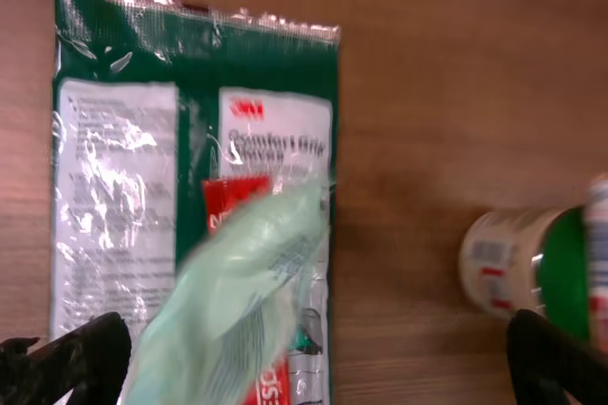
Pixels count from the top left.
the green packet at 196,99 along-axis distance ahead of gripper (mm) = 116
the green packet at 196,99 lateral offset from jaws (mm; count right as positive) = -62
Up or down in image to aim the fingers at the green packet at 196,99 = up
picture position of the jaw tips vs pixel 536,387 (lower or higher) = higher
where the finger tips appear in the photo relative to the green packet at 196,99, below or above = below
